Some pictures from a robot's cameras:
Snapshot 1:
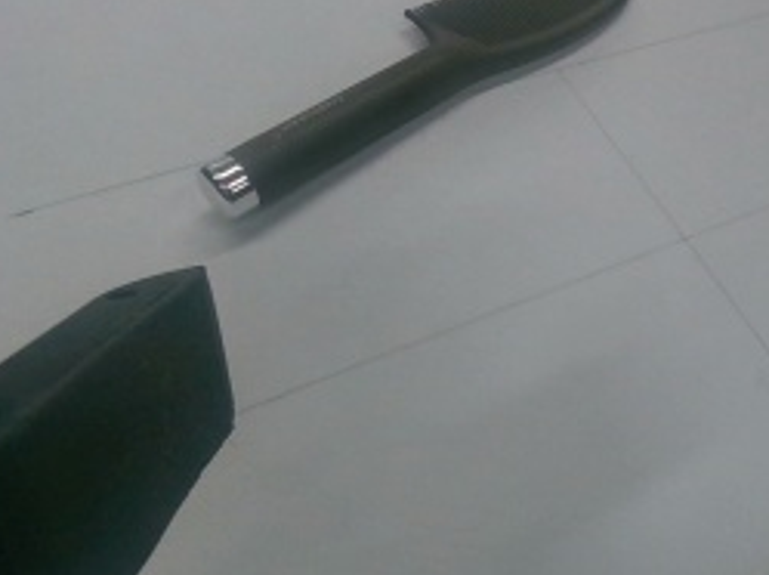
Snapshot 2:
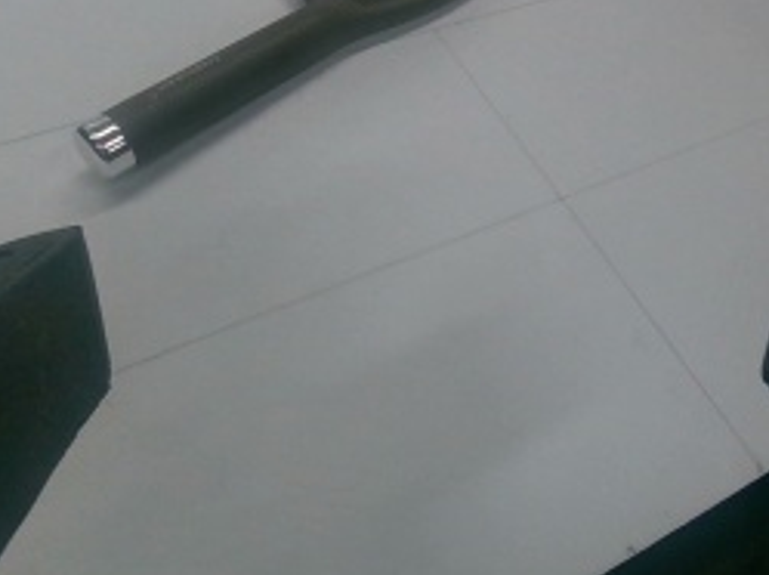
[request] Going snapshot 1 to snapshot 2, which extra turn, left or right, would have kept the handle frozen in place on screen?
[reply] left
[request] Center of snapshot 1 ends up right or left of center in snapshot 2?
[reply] left
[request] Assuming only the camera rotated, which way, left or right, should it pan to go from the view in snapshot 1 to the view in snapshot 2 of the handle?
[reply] right
